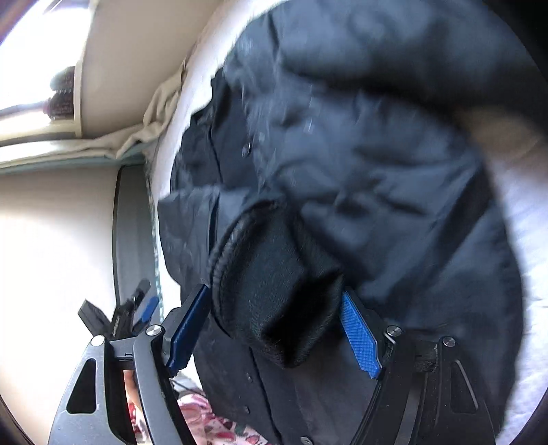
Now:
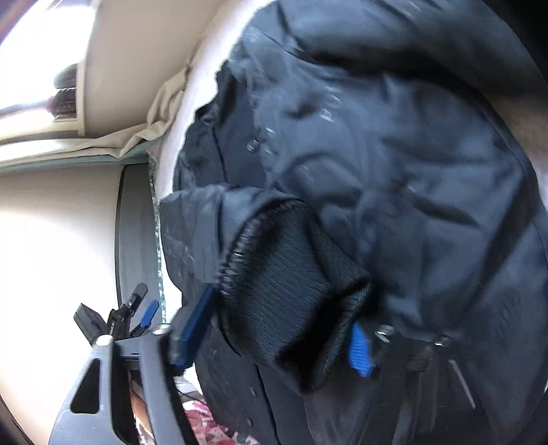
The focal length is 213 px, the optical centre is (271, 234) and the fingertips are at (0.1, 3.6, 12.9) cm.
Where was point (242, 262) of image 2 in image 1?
[233, 253]
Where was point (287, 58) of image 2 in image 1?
[277, 71]
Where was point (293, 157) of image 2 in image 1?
[280, 162]
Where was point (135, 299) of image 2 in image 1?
[138, 294]
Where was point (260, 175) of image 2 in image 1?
[252, 177]
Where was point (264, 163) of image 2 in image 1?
[256, 166]
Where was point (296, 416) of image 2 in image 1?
[289, 398]
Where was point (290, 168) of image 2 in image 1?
[278, 171]
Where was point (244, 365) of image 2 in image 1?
[239, 351]
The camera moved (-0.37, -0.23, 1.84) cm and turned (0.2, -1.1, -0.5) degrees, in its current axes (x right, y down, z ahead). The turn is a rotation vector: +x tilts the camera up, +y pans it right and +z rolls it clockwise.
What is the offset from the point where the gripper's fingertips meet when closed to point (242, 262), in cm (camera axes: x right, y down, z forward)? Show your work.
Match in image 1: (233, 253)
Lens distortion: small
With the camera's turn undone = (233, 253) rotated by (-0.2, 1.1, 0.5) degrees = (237, 253)
Parallax in y = 253 - 262 = -9 px, too small to triangulate
Depth ~ 9.3 cm
Right of the camera = (x - centre x) * depth / focal length = (242 - 271) * 9.3 / 213 = -1.3 cm
Down from the camera = (y - centre y) * depth / focal length = (262 - 234) * 9.3 / 213 = 1.2 cm
From the fingertips = (right, down, depth) - fingertips = (-1.3, 1.2, 9.3) - (0.1, 3.6, 12.9) = (-1.4, -2.4, -3.6) cm
Between the fingers? no
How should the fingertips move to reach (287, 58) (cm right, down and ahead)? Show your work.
Match in image 1: (277, 71)
Lens distortion: too large to triangulate
Depth ~ 11.9 cm
Right of the camera ~ 1.3 cm
Down from the camera ~ -13.4 cm
From the fingertips = (right, down, depth) - fingertips = (1.3, -13.4, 11.9) - (0.1, 3.6, 12.9) = (1.2, -17.0, -1.0) cm
Between the fingers? no
